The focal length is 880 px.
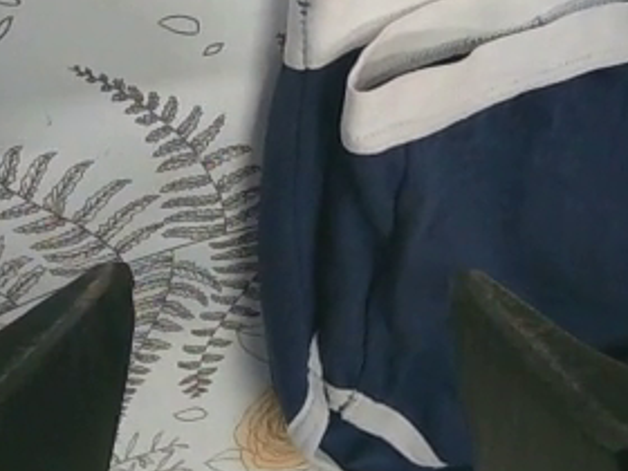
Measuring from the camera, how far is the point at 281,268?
202mm

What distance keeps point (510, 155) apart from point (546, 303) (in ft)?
0.186

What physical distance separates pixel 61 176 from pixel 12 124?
1.6 cm

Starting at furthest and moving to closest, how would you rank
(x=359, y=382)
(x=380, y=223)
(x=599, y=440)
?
1. (x=359, y=382)
2. (x=380, y=223)
3. (x=599, y=440)

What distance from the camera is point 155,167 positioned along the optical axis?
188mm

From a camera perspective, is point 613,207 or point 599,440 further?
point 613,207

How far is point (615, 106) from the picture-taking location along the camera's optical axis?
22.9 cm

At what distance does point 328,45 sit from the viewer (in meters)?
0.181

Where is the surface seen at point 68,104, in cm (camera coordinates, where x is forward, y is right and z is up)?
(17.1, -4.8, 2.6)

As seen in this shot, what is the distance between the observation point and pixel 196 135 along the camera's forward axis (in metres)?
0.188

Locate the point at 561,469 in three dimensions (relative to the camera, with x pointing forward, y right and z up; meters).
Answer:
(0.090, 0.025, -0.023)

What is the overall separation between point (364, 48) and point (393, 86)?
0.010m

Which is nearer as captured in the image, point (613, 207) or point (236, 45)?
point (236, 45)

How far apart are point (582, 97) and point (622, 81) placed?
0.013 metres

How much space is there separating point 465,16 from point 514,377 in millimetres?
113

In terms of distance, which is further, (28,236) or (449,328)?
(449,328)

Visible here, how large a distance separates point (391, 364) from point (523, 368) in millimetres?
132

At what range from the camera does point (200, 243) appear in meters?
0.205

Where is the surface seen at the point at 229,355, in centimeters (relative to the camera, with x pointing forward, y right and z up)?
(22.9, -2.2, -3.1)

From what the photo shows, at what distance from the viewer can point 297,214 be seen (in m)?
0.196

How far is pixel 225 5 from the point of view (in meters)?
0.174

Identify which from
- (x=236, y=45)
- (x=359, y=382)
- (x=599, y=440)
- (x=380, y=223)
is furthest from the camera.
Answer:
(x=359, y=382)

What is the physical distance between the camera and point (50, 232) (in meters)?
0.185
